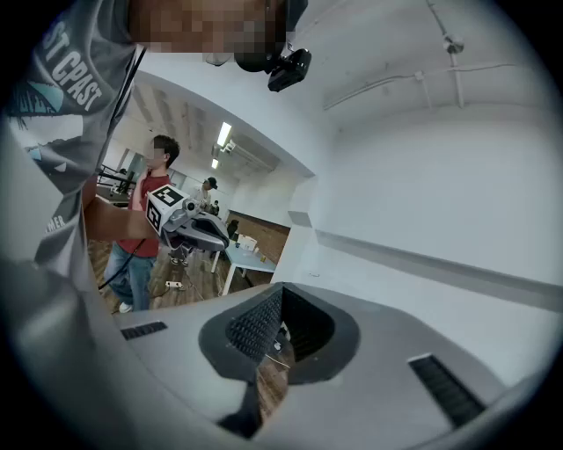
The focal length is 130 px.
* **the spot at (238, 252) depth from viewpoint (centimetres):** 190.4
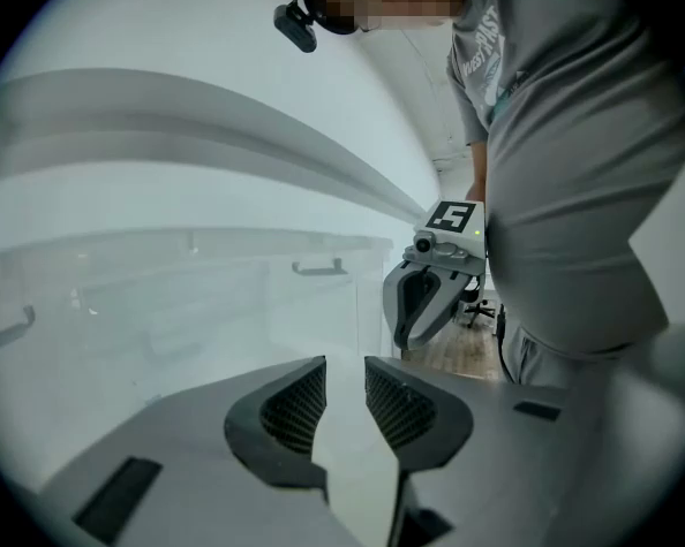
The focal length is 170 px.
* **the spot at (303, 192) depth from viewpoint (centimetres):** 64.8
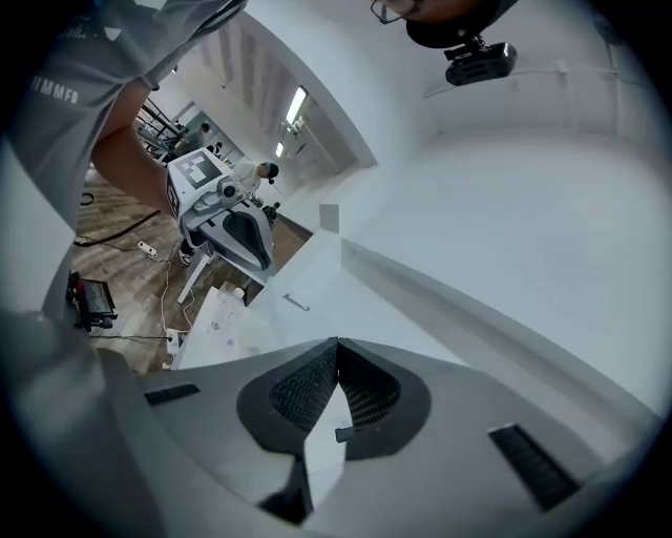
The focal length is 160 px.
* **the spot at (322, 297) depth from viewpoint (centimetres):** 102.7
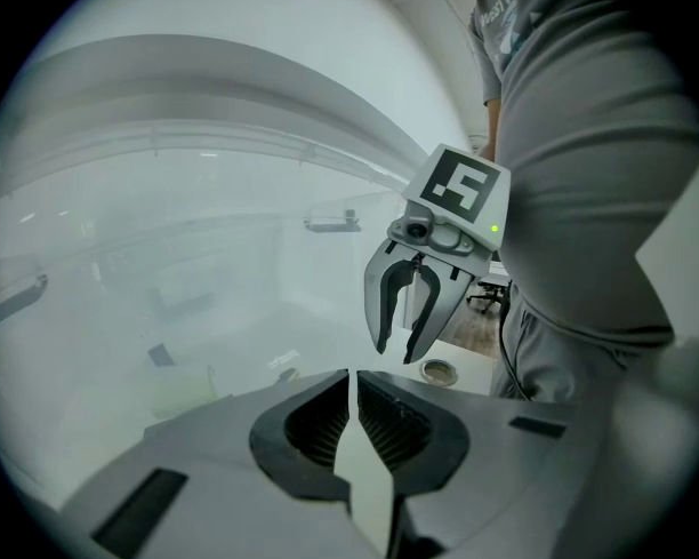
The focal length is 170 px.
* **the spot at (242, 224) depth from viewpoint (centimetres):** 43.1
